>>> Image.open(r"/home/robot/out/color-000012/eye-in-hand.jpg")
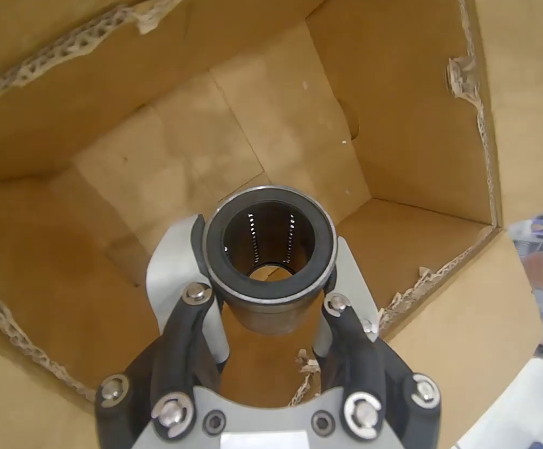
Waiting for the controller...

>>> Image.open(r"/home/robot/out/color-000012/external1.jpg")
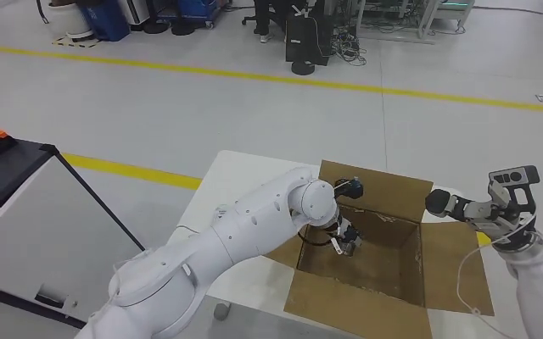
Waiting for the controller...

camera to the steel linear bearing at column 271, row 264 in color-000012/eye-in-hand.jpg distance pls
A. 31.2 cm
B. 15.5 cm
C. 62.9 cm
B
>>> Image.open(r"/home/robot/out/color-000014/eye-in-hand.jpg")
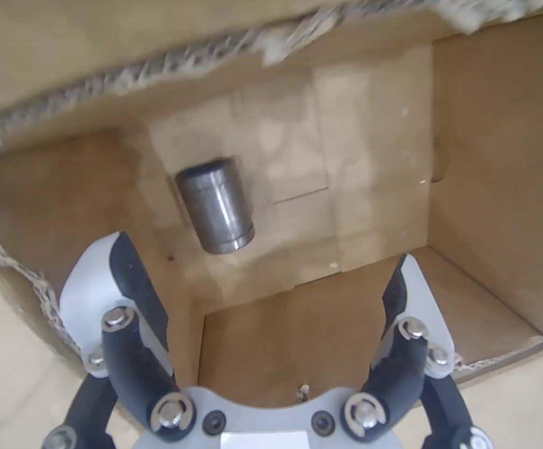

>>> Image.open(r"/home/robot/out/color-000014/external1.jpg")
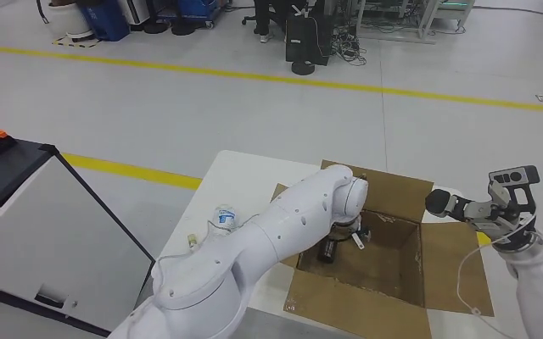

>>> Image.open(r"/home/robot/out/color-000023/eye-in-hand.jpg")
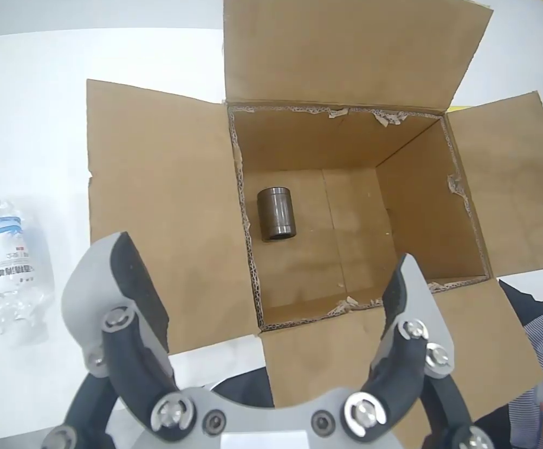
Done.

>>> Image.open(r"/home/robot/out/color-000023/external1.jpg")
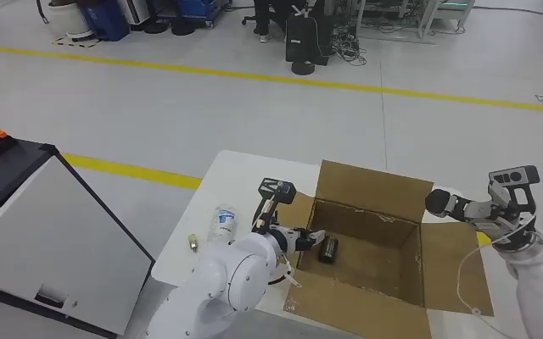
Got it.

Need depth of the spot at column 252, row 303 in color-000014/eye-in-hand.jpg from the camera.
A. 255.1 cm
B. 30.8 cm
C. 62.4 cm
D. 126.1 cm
B
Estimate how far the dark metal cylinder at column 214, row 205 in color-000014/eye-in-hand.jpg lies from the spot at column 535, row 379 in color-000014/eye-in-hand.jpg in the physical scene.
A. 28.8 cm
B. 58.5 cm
A
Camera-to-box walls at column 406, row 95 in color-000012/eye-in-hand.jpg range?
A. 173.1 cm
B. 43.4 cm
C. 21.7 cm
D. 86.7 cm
C
